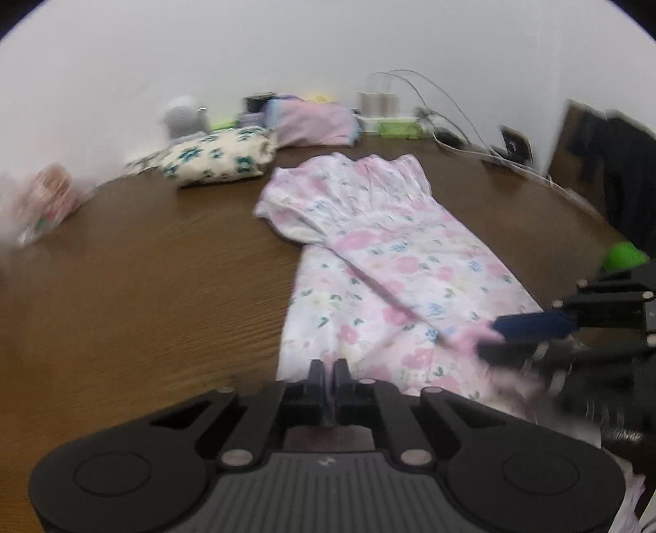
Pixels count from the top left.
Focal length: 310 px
<question>Which one's nearer, the spot at pixel (198,441) or the spot at pixel (184,207)? Use a full sentence.</question>
<answer>Between the spot at pixel (184,207) and the spot at pixel (198,441), the nearer to the camera turns out to be the spot at pixel (198,441).</answer>
<question>What distance is the pink floral dress at pixel (394,263) from the camera at? Use a full sentence.</question>
<answer>Along the camera's viewing axis, the pink floral dress at pixel (394,263) is 0.208 m out.</answer>
<question>If I'm looking through this camera, how far away is the spot at pixel (180,87)? Use a full sentence.</question>
<answer>From the viewpoint of this photo, the spot at pixel (180,87) is 0.454 m away.</answer>
<question>I need to know which is nearer the camera, the brown table at pixel (144,287) or the spot at pixel (123,164). Use a full sentence.</question>
<answer>In this photo, of the brown table at pixel (144,287) and the spot at pixel (123,164), the one closer to the camera is the brown table at pixel (144,287).</answer>
<question>The spot at pixel (221,267) or the spot at pixel (437,476): which one is nearer the camera? Use a full sentence.</question>
<answer>Out of the spot at pixel (221,267) and the spot at pixel (437,476), closest to the camera is the spot at pixel (437,476).</answer>
<question>How far is it from the spot at pixel (221,267) over to the pink floral dress at pixel (394,263)? Use a full sentence.</question>
<answer>The pink floral dress at pixel (394,263) lies at a distance from the spot at pixel (221,267) of about 0.139 m.</answer>
<question>distance from camera to the spot at pixel (114,121)? Use a full sentence.</question>
<answer>The estimated depth of the spot at pixel (114,121) from the camera is 0.434 m.</answer>
